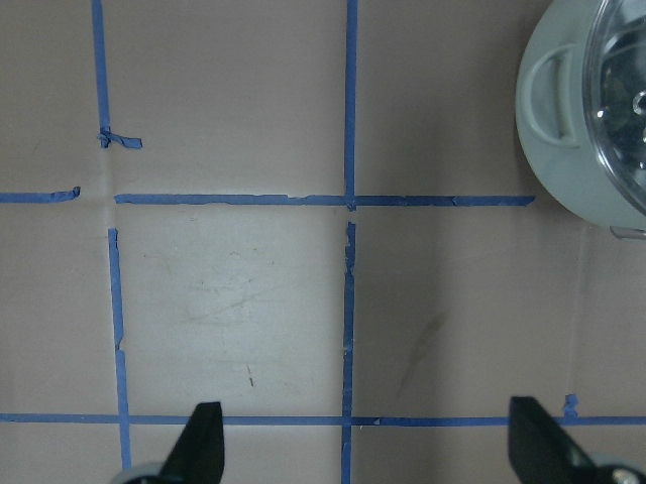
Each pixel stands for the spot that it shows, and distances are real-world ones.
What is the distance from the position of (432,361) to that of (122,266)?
33.8 cm

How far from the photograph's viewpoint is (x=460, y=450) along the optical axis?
513 mm

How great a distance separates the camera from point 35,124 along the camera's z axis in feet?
1.493

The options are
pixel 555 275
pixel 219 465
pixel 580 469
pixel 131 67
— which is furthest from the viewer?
pixel 555 275

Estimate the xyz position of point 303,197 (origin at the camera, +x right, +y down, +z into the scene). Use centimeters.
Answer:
(-2.4, -4.4, 46.7)

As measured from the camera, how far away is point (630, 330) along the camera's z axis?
1.608 ft

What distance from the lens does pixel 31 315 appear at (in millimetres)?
487

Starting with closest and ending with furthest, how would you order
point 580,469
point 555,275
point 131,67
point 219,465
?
point 580,469
point 219,465
point 131,67
point 555,275

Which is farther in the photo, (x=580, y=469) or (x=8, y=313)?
(x=8, y=313)

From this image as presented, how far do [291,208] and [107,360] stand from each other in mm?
255

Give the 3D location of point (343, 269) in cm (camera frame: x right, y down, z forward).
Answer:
(1.7, 2.9, 47.9)

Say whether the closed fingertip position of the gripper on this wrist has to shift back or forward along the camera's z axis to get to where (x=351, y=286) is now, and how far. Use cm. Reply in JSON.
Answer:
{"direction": "forward", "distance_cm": 32.2}

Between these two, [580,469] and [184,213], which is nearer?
[580,469]

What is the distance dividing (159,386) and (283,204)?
0.781 ft

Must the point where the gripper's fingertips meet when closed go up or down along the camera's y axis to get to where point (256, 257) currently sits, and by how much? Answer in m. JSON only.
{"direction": "up", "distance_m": 0.042}

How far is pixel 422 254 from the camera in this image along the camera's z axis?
0.477 meters

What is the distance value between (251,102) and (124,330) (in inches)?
10.64

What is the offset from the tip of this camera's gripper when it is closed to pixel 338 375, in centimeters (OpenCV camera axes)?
(0.0, 8.5, 33.8)

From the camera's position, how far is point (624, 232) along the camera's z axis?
38.3 cm

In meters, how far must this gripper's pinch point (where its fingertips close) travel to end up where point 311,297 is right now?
0.325

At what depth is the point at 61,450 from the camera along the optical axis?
0.512m

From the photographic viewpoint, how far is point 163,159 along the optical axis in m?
0.461

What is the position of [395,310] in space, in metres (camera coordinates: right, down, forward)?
(0.070, 0.072, 0.486)

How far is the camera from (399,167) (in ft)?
1.518

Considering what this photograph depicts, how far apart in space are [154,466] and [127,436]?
0.045 metres

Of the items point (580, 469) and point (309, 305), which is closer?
point (580, 469)

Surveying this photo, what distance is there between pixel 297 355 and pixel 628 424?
37.0 cm
